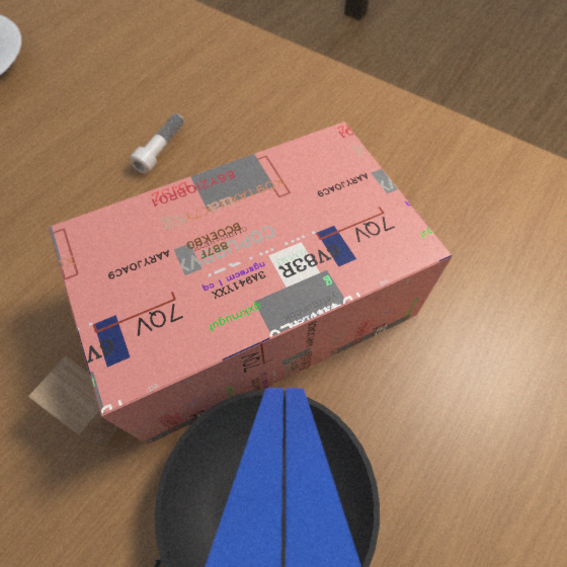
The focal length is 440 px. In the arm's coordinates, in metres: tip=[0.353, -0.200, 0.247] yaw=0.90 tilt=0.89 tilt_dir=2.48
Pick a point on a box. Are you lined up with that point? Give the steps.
Box: at (241, 277)
Going straight down, the gripper lands at: (285, 464)
Offset right in the picture ~ -0.023 m
Offset up in the picture ~ 0.082 m
Picture right, in the arm's axes = (cos(yaw), sin(yaw)) = (cos(0.90), sin(0.90)) = (0.622, 0.783)
Picture up, in the arm's axes = (-sin(yaw), cos(yaw)) = (-0.783, 0.622)
Move = offset right * picture right + offset up * picture up = -0.023 * (0.622, 0.783) + 0.082 * (-0.783, 0.622) = (-0.079, 0.033) m
Target = tip + move = (0.353, -0.200) + (-0.079, 0.033) = (0.274, -0.167) m
Distance to move = sqrt((-0.079)**2 + 0.033**2) = 0.086 m
Lined up (within 0.02 m)? 0.086 >= 0.02, so no
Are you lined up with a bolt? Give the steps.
Bolt: at (150, 154)
Going straight down, the gripper lands at: (285, 464)
Offset right in the picture ~ -0.110 m
Offset up in the picture ~ 0.230 m
Picture right, in the arm's axes = (cos(yaw), sin(yaw)) = (cos(0.90), sin(0.90)) = (0.622, 0.783)
Picture up, in the arm's axes = (-sin(yaw), cos(yaw)) = (-0.783, 0.622)
Move = offset right * picture right + offset up * picture up = -0.110 * (0.622, 0.783) + 0.230 * (-0.783, 0.622) = (-0.249, 0.057) m
Target = tip + move = (0.353, -0.200) + (-0.249, 0.057) = (0.104, -0.143) m
Distance to move = sqrt((-0.249)**2 + 0.057**2) = 0.255 m
Lined up (within 0.02 m)? 0.255 >= 0.02, so no
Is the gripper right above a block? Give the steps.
Block: at (74, 401)
Going straight down, the gripper lands at: (285, 464)
Offset right in the picture ~ -0.114 m
Offset up in the picture ~ 0.027 m
Picture right, in the arm's axes = (cos(yaw), sin(yaw)) = (cos(0.90), sin(0.90)) = (0.622, 0.783)
Picture up, in the arm's axes = (-sin(yaw), cos(yaw)) = (-0.783, 0.622)
Move = offset right * picture right + offset up * picture up = -0.114 * (0.622, 0.783) + 0.027 * (-0.783, 0.622) = (-0.092, -0.072) m
Target = tip + move = (0.353, -0.200) + (-0.092, -0.072) = (0.261, -0.272) m
Distance to move = sqrt((-0.092)**2 + (-0.072)**2) = 0.117 m
Lined up (within 0.02 m)? 0.117 >= 0.02, so no
